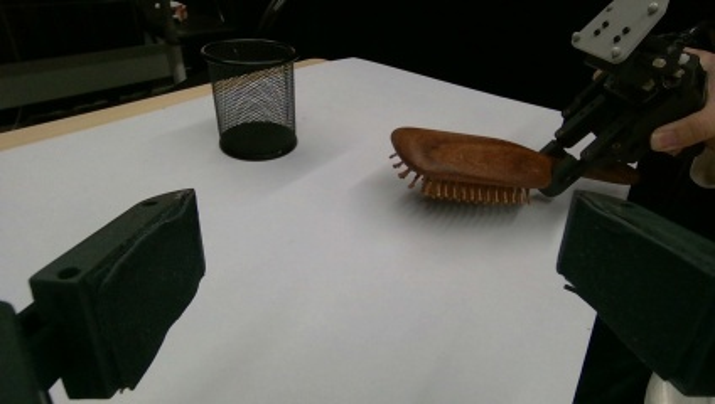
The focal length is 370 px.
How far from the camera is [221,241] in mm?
274

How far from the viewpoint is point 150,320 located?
0.229 feet

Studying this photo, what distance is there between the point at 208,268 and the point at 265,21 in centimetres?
71.9

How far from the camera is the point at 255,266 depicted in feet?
0.838

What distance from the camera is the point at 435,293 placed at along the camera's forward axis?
0.247 metres

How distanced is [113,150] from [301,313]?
283 millimetres

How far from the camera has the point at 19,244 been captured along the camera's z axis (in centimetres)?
25.5

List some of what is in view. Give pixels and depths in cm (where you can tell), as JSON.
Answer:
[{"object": "hairbrush", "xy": [471, 159], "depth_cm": 29.4}, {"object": "black mesh cup", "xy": [252, 96]}]

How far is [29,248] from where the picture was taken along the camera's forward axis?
253 millimetres

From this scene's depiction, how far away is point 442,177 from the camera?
0.951 ft

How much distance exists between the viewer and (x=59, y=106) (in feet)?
5.591

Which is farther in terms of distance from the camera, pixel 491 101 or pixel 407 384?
pixel 491 101

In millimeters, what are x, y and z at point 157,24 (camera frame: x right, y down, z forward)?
(-916, -815, 1663)

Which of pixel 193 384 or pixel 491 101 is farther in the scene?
pixel 491 101

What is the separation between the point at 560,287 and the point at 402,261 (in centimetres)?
11.4

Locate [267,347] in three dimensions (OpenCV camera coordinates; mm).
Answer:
(-51, 82, 206)

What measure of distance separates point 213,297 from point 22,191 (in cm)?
21.3

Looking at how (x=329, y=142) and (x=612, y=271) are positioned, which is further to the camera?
(x=329, y=142)
